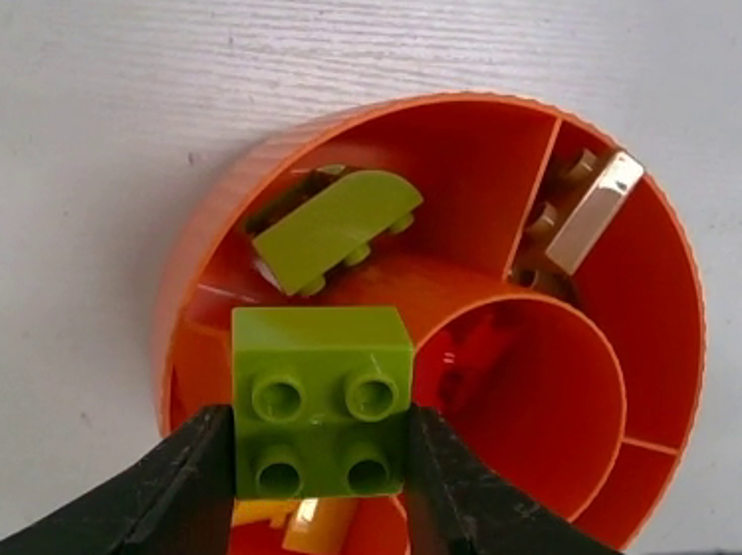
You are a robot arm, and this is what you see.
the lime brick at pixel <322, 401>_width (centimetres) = 3.1
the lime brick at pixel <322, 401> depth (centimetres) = 13.8
